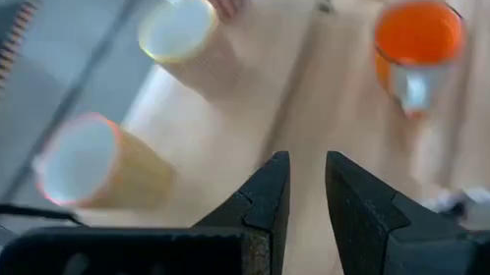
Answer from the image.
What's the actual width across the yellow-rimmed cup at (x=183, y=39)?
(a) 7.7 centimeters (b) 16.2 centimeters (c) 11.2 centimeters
a
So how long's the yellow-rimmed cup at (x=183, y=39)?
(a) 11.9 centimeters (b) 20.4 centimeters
a
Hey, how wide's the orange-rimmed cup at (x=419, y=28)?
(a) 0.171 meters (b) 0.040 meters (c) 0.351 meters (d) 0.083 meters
d
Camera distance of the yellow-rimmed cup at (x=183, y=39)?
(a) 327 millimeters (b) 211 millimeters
a
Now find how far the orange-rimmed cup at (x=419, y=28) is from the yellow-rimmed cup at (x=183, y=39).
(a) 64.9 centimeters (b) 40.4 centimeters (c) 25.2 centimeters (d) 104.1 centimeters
c
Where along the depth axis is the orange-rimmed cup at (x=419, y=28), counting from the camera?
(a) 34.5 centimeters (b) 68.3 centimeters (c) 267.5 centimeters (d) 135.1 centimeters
a
